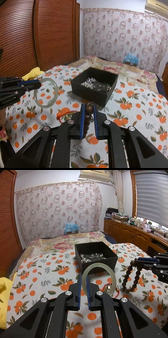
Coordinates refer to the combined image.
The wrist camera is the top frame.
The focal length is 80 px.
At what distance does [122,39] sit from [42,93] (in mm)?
2044

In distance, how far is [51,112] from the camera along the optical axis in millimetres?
224

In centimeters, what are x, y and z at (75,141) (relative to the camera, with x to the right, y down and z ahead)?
(-2.2, 13.6, 15.3)

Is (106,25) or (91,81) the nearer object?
(91,81)

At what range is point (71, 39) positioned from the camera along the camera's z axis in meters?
1.181

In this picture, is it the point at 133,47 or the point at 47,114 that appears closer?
the point at 47,114

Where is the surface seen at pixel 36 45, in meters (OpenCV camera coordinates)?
(-0.542, -0.447, 0.715)

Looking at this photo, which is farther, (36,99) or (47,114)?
(47,114)

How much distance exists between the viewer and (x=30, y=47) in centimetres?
68.8

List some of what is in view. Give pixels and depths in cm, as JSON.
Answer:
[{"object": "beads", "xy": [88, 110], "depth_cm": 11.0}]

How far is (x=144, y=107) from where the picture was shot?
0.209 meters

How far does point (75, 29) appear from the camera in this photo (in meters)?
1.136

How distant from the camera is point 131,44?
1517 millimetres

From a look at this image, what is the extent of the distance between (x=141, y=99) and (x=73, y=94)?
0.267m

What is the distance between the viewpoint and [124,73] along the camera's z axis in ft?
3.363

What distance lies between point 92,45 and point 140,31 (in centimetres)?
138.6

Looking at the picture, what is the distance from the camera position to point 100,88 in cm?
29.8

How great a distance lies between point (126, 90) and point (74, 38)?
4.185 feet
